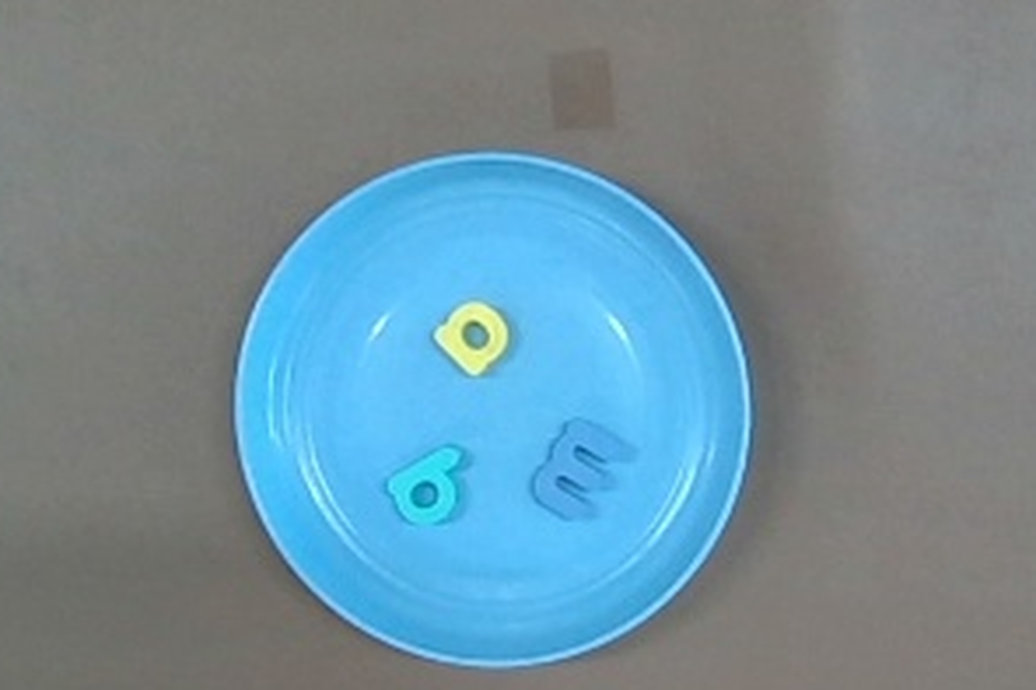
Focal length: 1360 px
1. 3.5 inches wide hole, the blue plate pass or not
No
